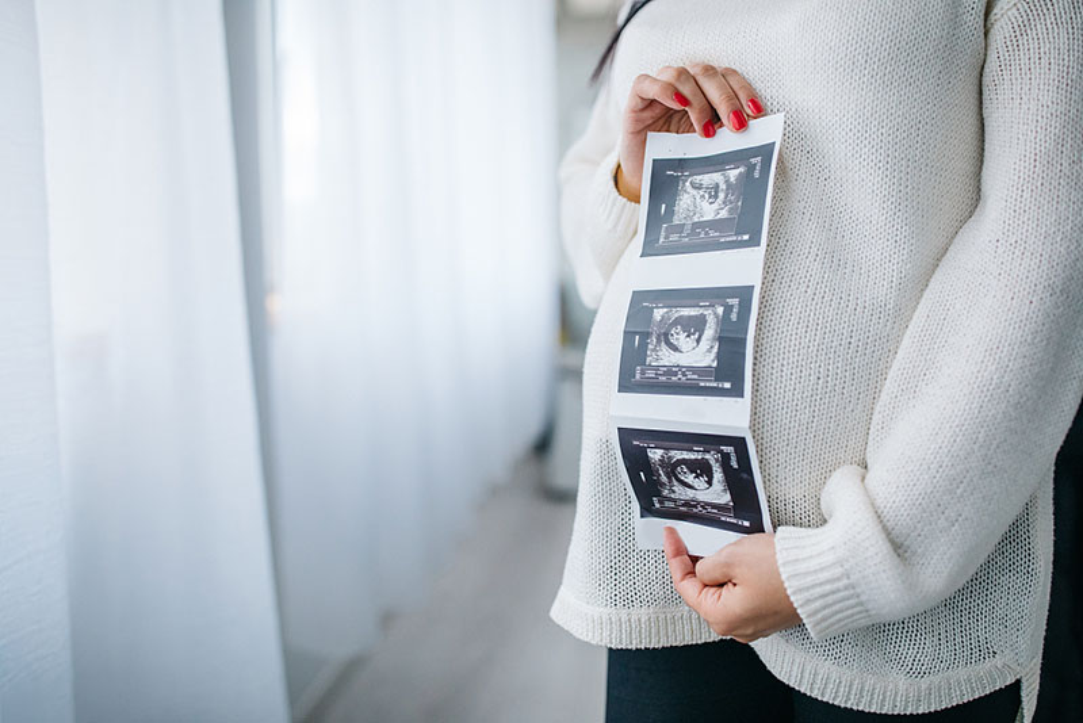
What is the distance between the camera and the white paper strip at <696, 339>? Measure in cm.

67.7

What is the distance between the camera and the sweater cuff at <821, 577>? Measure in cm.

59.9

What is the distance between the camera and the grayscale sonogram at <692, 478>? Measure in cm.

68.8

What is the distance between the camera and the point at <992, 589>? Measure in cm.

64.7

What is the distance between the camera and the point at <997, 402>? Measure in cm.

58.5

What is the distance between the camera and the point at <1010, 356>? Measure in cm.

58.5

